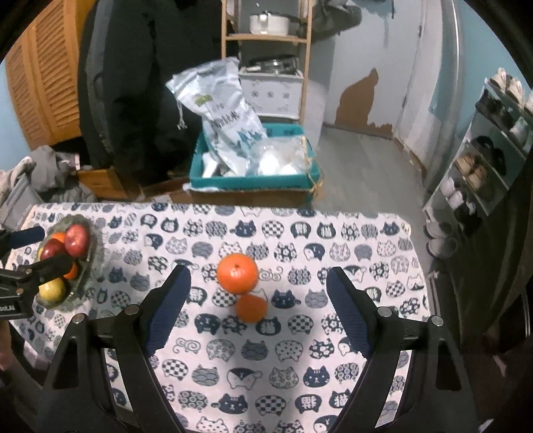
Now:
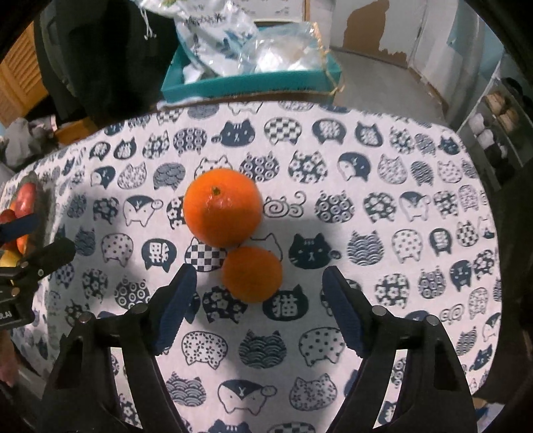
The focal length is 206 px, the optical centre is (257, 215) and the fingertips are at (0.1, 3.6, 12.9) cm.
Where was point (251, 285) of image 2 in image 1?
[249, 314]
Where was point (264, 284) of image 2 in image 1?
[256, 315]
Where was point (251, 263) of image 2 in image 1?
[251, 302]
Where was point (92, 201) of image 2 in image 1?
[147, 257]
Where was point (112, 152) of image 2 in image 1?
[159, 224]
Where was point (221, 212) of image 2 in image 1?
[239, 278]
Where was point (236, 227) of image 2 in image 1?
[245, 285]
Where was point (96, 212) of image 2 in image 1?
[151, 264]
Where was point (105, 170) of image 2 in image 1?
[154, 236]
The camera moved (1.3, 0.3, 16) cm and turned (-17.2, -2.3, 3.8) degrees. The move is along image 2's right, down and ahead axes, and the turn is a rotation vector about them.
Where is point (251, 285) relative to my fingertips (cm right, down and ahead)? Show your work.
In image 1: (249, 314)
Lens distortion: too large to triangulate
Estimated depth ~ 13.8 cm
Right of the camera ~ -0.4 cm
Down from the camera ~ 4.9 cm
Offset = (right, down, depth) - fingertips = (-0.4, 4.9, 13.8) - (0.1, 3.6, 12.9) = (-0.5, 1.3, 0.9) cm
Between the fingers? maybe
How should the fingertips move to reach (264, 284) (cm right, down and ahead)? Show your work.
In image 1: (256, 315)
Lens distortion: too large to triangulate
Estimated depth ~ 13.9 cm
Right of the camera ~ 0.4 cm
Down from the camera ~ 4.9 cm
Offset = (right, down, depth) - fingertips = (0.4, 4.9, 13.9) - (0.1, 3.6, 12.9) = (0.3, 1.3, 1.0) cm
Between the fingers? maybe
